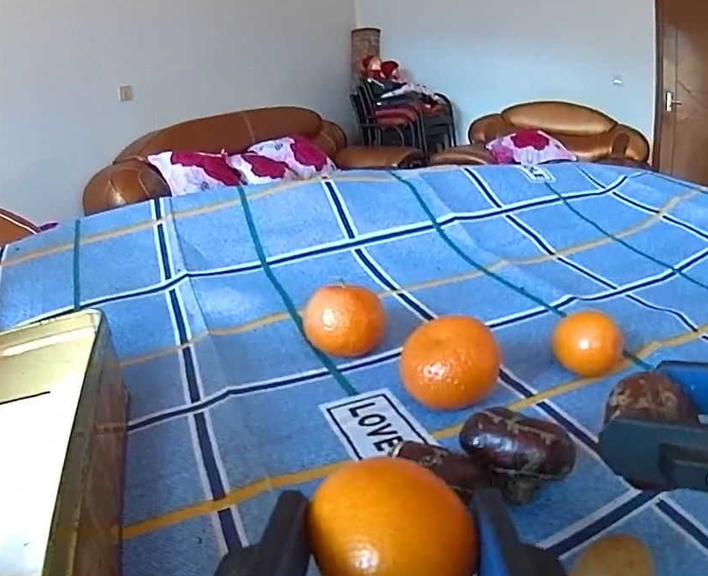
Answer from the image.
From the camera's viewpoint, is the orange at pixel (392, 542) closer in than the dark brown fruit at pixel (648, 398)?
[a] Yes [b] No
[a]
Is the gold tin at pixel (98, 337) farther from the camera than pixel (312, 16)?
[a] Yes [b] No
[b]
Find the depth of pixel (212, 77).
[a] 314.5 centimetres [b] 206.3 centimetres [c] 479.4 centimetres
[a]
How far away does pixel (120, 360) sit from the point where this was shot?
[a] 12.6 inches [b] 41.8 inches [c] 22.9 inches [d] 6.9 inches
[a]
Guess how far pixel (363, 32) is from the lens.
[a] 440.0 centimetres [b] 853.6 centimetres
[a]
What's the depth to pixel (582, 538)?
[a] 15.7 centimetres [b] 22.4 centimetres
[a]
